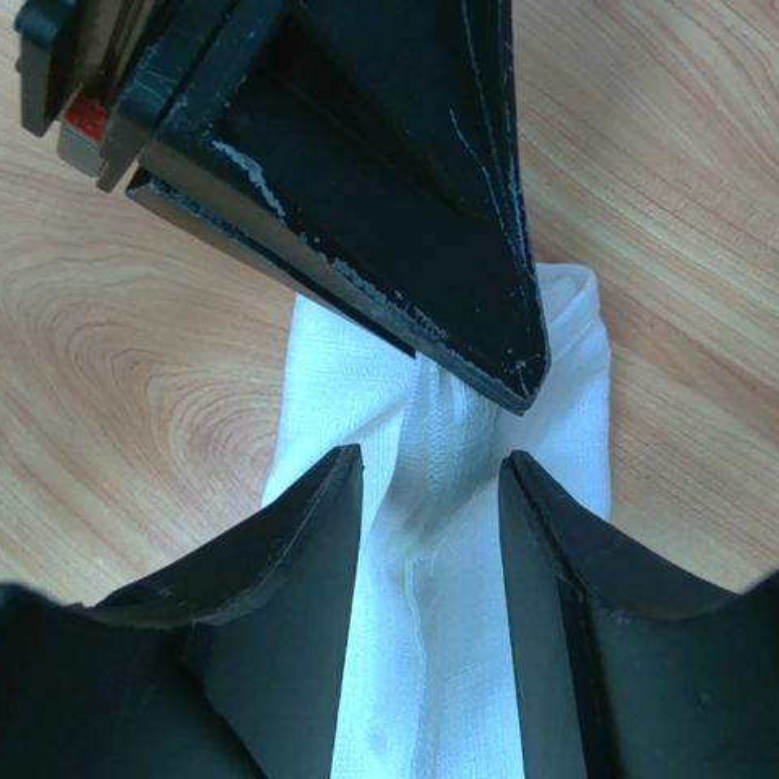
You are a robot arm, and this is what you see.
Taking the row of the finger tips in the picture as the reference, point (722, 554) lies below it.
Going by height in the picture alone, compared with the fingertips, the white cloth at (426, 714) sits lower.
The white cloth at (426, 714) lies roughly 73 millimeters from the fingertips.
